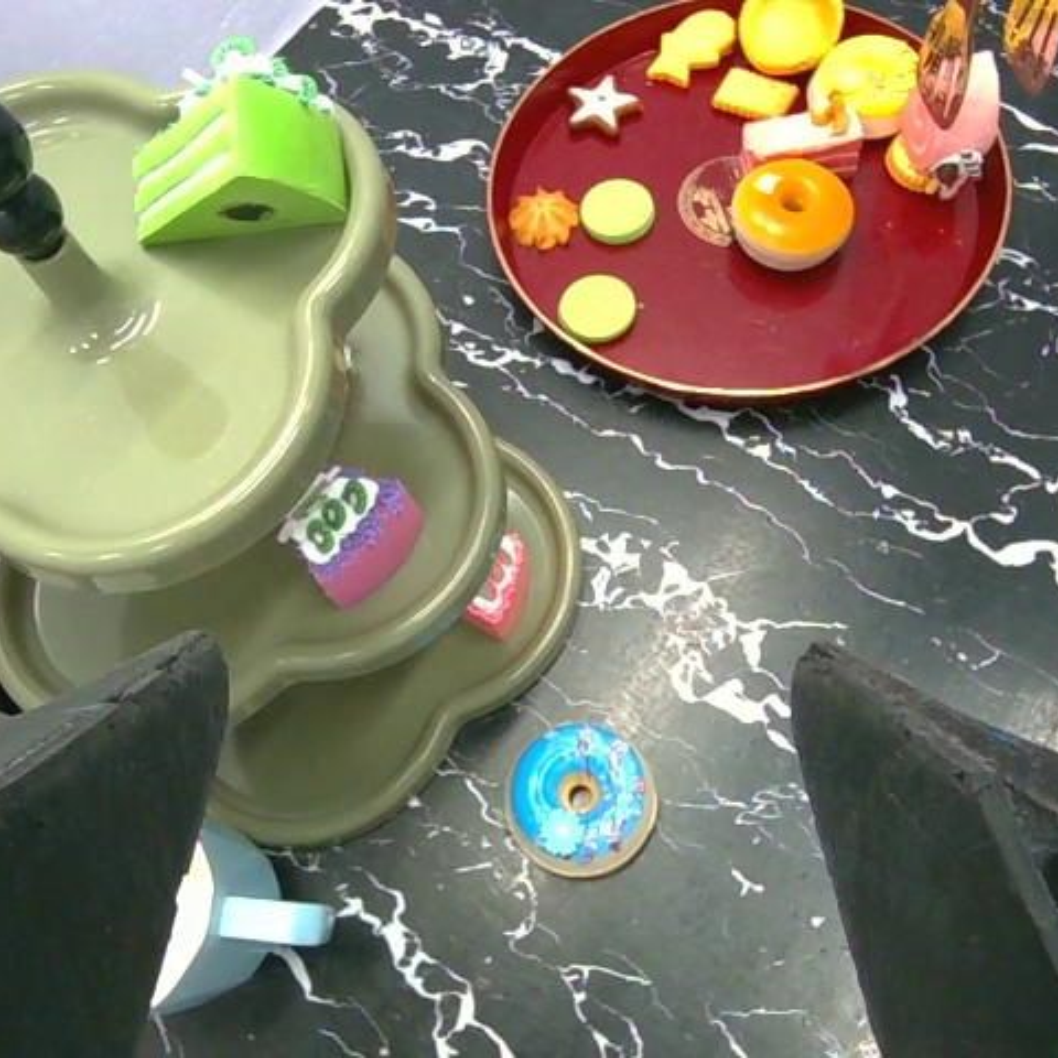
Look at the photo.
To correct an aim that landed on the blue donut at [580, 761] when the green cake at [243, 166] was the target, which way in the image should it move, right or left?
left
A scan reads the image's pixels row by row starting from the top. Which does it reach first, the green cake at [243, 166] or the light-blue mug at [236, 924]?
the green cake
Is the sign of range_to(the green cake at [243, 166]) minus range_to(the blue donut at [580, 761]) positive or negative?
negative
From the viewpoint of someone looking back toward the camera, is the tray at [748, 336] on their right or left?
left
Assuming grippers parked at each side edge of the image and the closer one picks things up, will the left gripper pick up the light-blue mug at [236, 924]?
yes
